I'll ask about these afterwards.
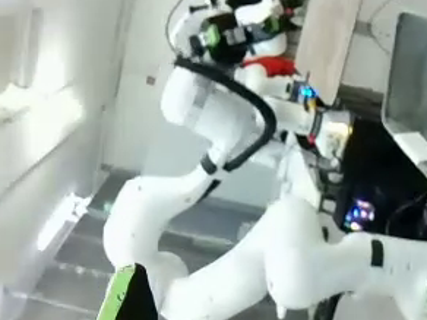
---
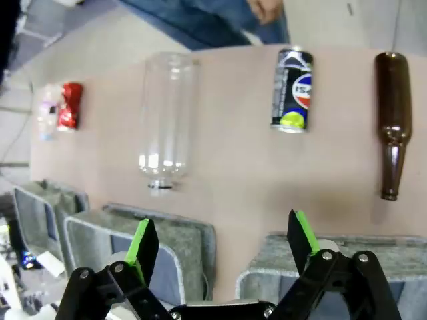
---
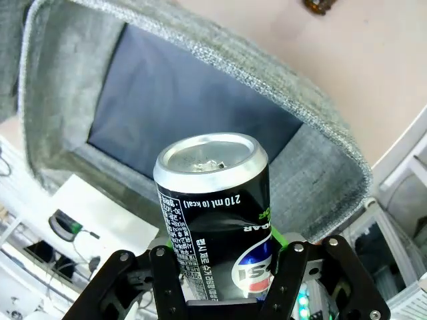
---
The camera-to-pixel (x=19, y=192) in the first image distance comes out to 3.91 meters.
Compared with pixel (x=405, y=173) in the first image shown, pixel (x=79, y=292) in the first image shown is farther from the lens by 2.24 meters.
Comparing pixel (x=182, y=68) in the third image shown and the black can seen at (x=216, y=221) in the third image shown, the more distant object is pixel (x=182, y=68) in the third image shown.
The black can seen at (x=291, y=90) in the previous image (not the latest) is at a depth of 0.30 meters.
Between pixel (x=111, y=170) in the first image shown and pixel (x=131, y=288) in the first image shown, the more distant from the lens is pixel (x=111, y=170) in the first image shown.
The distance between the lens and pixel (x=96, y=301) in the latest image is 0.08 meters.
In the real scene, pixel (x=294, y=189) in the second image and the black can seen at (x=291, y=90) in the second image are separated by 0.14 meters, point to point.
